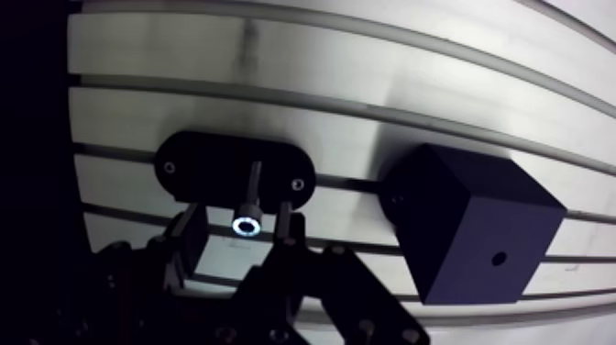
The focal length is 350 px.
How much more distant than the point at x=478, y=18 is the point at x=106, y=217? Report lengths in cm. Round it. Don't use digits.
Six centimetres

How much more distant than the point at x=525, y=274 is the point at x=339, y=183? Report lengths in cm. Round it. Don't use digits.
Five centimetres

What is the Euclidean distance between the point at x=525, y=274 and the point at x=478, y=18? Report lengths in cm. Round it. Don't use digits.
Sixteen centimetres

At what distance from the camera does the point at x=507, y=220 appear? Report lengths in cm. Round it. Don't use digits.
Sixteen centimetres

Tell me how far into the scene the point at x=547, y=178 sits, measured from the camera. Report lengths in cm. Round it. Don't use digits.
Twenty-three centimetres

